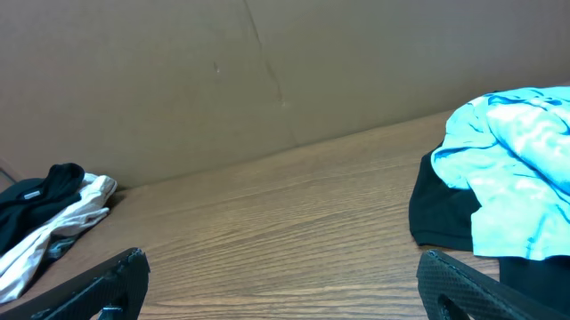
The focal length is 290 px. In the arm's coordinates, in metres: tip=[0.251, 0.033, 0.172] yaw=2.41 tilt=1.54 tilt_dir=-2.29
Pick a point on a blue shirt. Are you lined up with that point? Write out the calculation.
Blue shirt: at (522, 169)
Spot straight below the gripper: below the picture
Gap right in the picture ≈ 0.231 m
Gap up in the picture ≈ 0.219 m
Picture right, in the arm's axes = (cos(yaw), sin(yaw)) = (cos(2.41), sin(2.41)) = (-0.744, 0.668)
Picture up, in the arm's axes = (-sin(yaw), cos(yaw)) = (-0.668, -0.744)
Move = gap right * picture right + gap up * picture up = 0.231 * (-0.744, 0.668) + 0.219 * (-0.668, -0.744) = (-0.318, -0.009) m
New position = tip + move = (0.251, 0.033) + (-0.318, -0.009) = (-0.067, 0.024) m
Distance to move = sqrt((-0.318)^2 + (-0.009)^2) = 0.318 m
Lined up (within 0.02 m)? 0.318 >= 0.02, so no
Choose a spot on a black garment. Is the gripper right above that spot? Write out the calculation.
Black garment: at (450, 213)
Spot straight below the gripper: below the picture
Gap right in the picture ≈ 0.138 m
Gap up in the picture ≈ 0.198 m
Picture right, in the arm's axes = (cos(yaw), sin(yaw)) = (cos(2.41), sin(2.41)) = (-0.744, 0.668)
Picture up, in the arm's axes = (-sin(yaw), cos(yaw)) = (-0.668, -0.744)
Move = gap right * picture right + gap up * picture up = 0.138 * (-0.744, 0.668) + 0.198 * (-0.668, -0.744) = (-0.235, -0.055) m
New position = tip + move = (0.251, 0.033) + (-0.235, -0.055) = (0.016, -0.022) m
Distance to move = sqrt((-0.235)^2 + (-0.055)^2) = 0.241 m
Lined up (within 0.02 m)? 0.241 >= 0.02, so no
